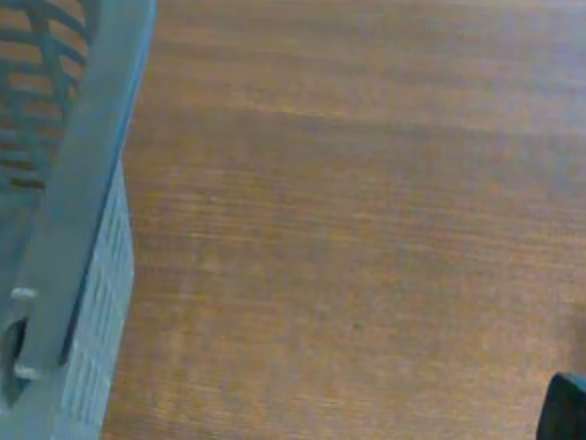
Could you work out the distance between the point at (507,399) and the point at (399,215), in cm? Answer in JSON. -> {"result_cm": 13.9}
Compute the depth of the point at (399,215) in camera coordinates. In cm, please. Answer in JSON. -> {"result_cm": 47.9}
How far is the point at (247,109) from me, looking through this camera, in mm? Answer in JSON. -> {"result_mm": 504}
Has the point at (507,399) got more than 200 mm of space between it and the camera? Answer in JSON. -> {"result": true}
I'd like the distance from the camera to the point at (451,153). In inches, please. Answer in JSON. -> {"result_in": 19.7}
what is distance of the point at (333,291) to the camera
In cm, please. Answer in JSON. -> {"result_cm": 45.5}
